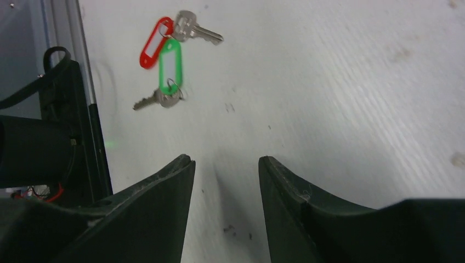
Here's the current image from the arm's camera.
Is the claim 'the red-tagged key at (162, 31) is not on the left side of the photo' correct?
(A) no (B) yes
A
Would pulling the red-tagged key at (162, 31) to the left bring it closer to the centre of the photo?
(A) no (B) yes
A
